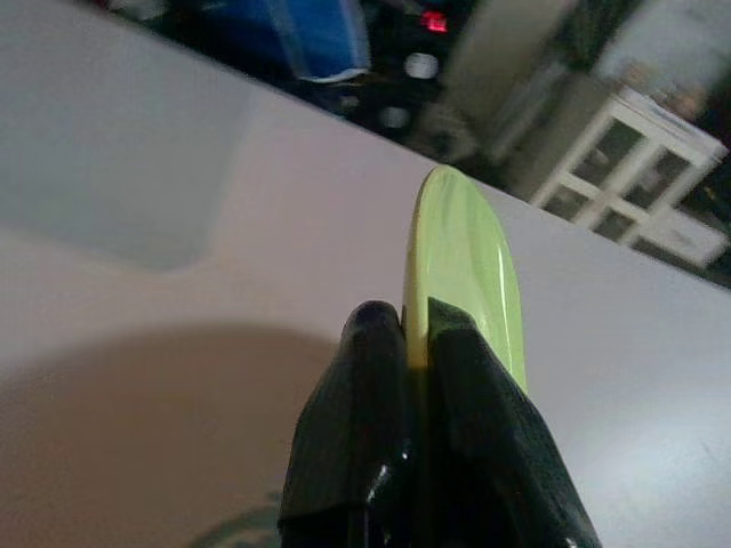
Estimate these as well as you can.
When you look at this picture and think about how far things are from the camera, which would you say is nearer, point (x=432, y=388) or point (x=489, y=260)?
point (x=432, y=388)
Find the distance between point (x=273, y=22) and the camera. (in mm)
634 millimeters
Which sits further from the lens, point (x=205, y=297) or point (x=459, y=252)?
point (x=205, y=297)
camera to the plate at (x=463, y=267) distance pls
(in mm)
195 millimeters
